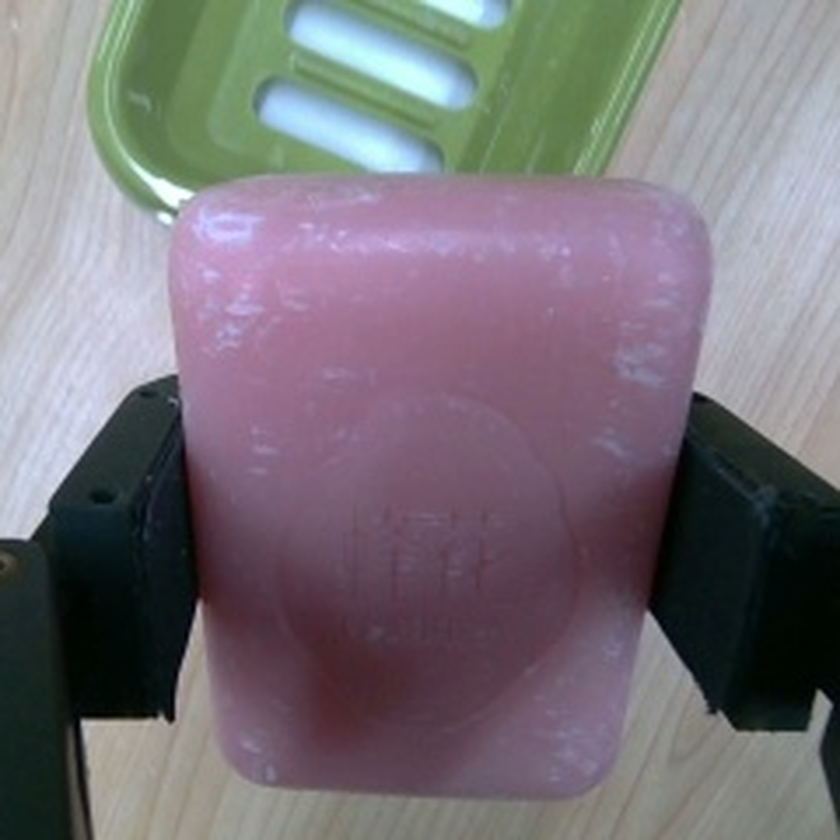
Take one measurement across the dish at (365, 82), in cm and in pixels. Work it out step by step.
True size: about 9.5 cm
Edges: (89, 112), (628, 112)
Size in pixels = 628 - 89 = 539 px
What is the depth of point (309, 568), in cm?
7.8
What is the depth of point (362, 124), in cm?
16.0
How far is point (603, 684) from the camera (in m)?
0.08
